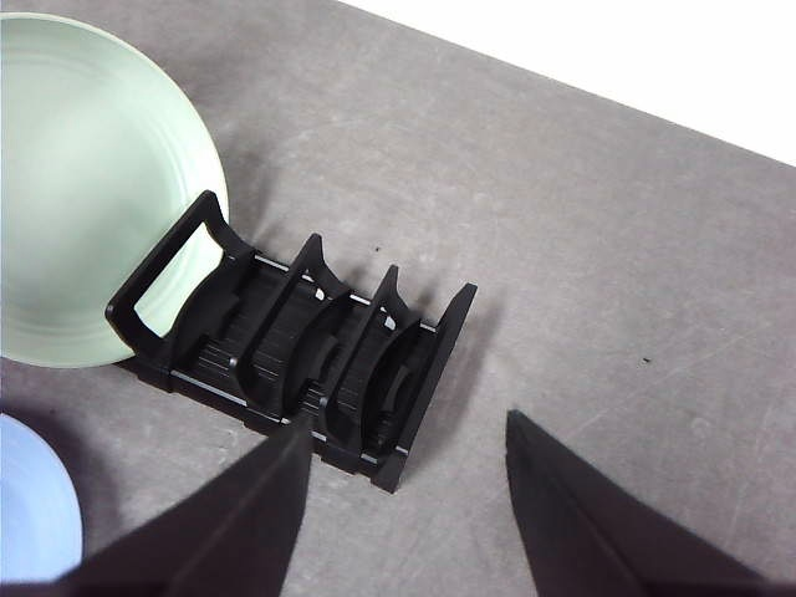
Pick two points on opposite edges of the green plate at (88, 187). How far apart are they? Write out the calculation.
Actual size ≈ 19.3 cm
Edges: (114, 36), (114, 362)
Size in pixels = 362 − 36 = 326 px
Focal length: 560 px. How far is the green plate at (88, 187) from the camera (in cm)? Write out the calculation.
Depth = focal length × actual size / size in pixels = 560 × 19.3 / 326 = 33.2 cm
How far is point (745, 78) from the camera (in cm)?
52.3
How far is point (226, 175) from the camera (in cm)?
47.3
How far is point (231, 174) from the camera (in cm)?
47.5
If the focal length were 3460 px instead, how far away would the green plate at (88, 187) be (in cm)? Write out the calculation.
Depth = focal length × actual size / size in pixels = 3460 × 19.3 / 326 = 204.8 cm
